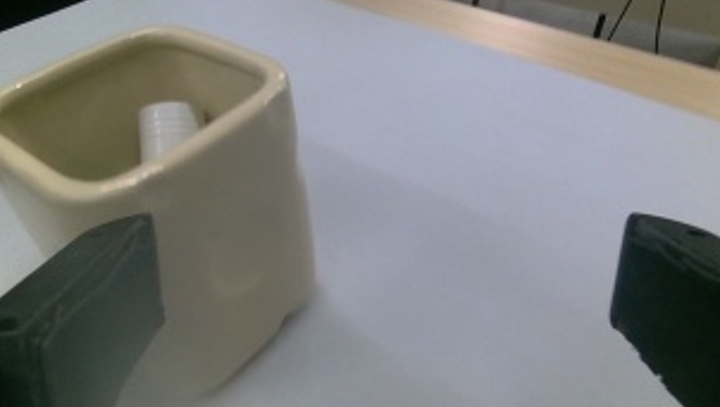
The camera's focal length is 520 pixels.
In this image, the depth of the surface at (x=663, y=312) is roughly 3.3 inches.
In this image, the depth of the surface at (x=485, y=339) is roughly 8.3 inches.
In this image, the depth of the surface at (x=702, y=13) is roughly 48.8 inches.
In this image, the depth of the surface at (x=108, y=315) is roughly 2.9 inches.
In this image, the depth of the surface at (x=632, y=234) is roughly 3.5 inches.
